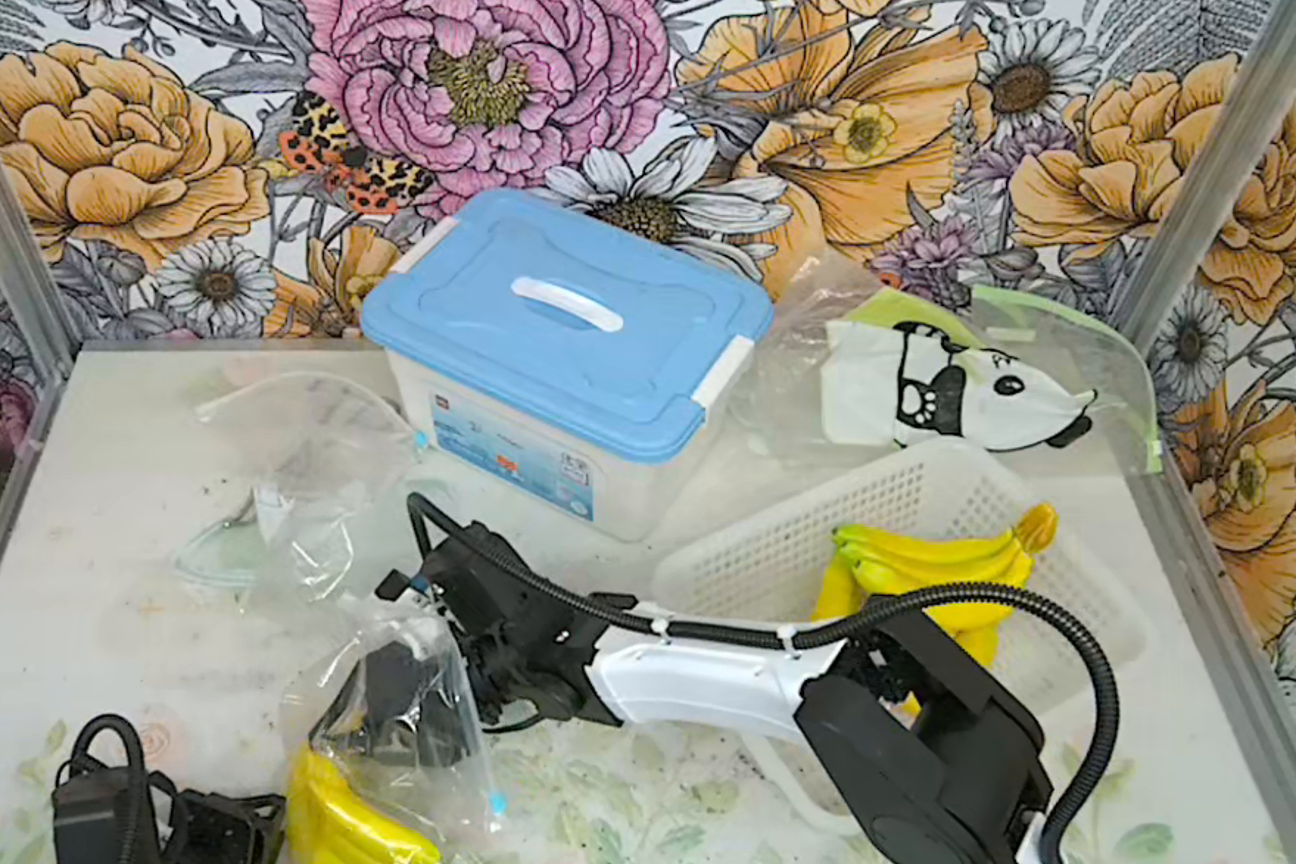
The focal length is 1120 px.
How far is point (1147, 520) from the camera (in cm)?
110.8
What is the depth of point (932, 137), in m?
1.095
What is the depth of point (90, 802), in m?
0.655
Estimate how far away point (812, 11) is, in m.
0.999
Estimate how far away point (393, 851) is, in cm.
77.5
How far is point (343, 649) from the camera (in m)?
0.826
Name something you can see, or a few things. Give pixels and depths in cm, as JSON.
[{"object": "panda zip-top bag", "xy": [1040, 373], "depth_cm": 105.3}]
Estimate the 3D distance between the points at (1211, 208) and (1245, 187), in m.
0.035
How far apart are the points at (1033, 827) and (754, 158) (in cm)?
72.2
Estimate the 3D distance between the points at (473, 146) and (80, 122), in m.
0.373
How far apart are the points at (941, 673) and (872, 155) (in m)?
0.675
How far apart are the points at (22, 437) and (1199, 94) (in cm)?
123.5
